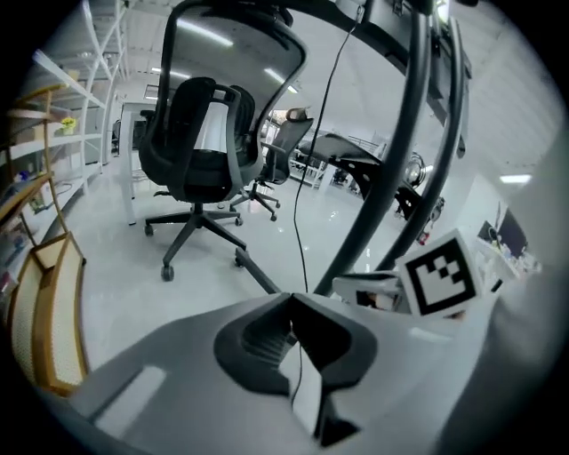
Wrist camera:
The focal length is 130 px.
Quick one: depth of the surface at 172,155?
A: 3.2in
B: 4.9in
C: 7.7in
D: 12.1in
D

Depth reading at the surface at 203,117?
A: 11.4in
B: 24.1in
A

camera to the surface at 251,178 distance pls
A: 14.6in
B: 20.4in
B

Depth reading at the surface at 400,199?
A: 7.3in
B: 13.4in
B

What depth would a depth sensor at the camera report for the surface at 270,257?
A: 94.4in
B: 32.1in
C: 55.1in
B

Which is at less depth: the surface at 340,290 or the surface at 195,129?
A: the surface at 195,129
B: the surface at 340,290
B

